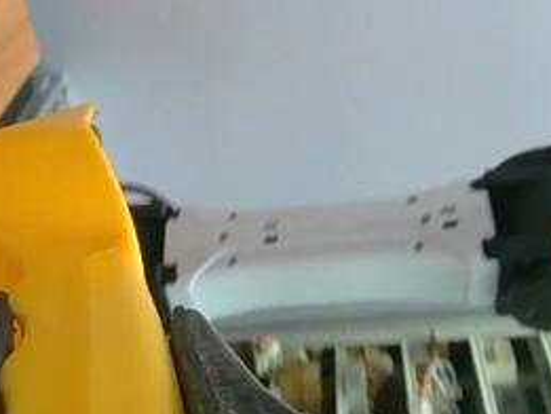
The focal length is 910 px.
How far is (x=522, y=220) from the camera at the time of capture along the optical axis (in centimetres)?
55.4

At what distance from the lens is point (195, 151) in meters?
0.919

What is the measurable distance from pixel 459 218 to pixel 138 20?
0.411 metres

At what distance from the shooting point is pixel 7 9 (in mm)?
741

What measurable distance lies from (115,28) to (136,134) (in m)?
0.112

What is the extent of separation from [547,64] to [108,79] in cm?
39.9

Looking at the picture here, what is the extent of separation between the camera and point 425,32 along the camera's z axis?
85.1 cm

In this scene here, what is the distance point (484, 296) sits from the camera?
1.847ft

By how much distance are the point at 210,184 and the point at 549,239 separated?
45.4 centimetres

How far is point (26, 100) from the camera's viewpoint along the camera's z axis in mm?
777

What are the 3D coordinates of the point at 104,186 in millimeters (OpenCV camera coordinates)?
(-32, -4, 169)

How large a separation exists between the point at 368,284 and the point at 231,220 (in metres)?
0.092

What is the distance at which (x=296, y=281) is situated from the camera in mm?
571

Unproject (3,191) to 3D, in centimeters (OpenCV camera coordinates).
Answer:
(-5.1, -0.3, 16.7)

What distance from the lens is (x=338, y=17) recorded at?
0.847 meters

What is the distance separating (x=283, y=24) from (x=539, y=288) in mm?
402

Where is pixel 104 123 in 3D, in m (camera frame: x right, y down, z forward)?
(-0.173, -0.084, 0.903)

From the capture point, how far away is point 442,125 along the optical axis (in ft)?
2.947
